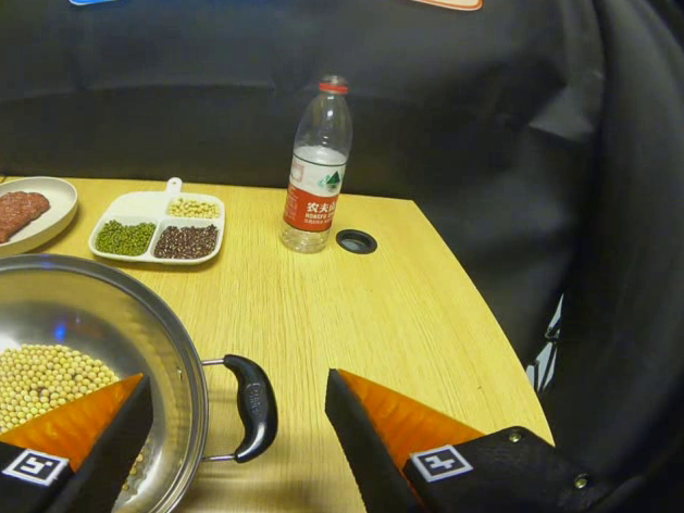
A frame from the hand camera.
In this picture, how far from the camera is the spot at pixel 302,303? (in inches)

~13.6 inches

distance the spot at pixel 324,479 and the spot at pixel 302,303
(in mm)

~195 millimetres

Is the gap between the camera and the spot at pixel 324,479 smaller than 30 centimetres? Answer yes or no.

Yes

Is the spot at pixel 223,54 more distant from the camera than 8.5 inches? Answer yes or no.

Yes

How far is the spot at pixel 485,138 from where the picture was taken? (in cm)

~54.3 centimetres

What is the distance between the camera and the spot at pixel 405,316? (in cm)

~36.1 centimetres

